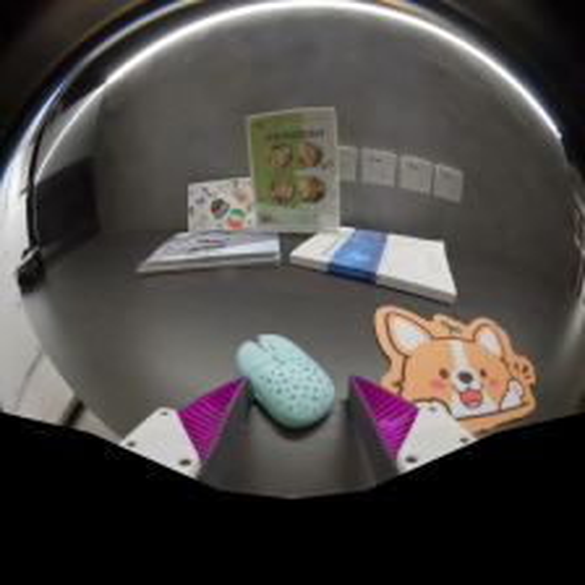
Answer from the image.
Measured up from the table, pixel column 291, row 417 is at 2.6 centimetres.
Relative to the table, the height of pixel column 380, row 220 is 4.9 centimetres.
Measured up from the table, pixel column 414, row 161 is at 23.0 centimetres.
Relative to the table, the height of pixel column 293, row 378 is 3.9 centimetres.
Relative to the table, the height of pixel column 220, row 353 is 0.0 centimetres.
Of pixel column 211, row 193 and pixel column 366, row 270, pixel column 211, row 193 is higher.
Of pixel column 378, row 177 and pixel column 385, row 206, pixel column 385, row 206 is lower.
